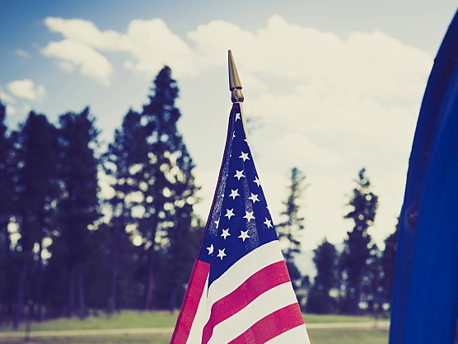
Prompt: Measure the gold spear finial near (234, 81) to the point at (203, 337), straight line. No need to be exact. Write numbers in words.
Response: Twenty-four centimetres.

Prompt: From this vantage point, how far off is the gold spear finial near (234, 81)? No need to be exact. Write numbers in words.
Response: Eighty-six centimetres.

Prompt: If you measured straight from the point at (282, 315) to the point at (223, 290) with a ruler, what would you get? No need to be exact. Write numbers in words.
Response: Six centimetres.

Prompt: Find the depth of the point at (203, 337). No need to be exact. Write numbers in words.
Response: Eighty-six centimetres.

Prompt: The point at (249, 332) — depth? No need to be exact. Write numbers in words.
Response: Eighty-four centimetres.

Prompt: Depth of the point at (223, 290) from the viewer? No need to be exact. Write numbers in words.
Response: Eighty-five centimetres.

